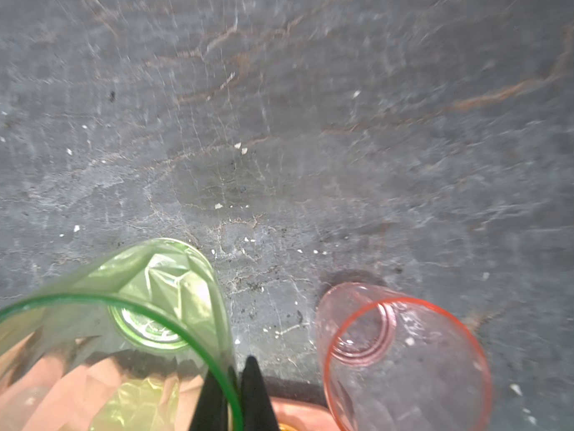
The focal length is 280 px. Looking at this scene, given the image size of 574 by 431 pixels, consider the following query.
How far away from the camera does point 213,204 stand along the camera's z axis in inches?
9.62

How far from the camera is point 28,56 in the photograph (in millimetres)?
230

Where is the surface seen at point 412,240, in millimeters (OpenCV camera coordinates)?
(101, 20, 258)

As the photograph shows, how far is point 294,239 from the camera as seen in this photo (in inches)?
9.85

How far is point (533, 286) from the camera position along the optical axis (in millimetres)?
266

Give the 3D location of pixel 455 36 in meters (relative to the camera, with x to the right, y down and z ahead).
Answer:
(0.138, -0.142, 0.263)

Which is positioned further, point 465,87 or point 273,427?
point 465,87

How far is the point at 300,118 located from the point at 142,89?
0.148m

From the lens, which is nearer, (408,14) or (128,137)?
(128,137)

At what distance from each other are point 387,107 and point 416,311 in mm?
163

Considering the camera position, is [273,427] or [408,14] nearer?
[273,427]

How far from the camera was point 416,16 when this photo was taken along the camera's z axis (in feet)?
0.855

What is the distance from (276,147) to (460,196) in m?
0.157

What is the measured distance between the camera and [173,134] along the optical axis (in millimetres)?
242

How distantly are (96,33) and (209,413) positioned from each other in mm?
313

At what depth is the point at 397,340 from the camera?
256 millimetres

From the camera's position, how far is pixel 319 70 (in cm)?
25.3
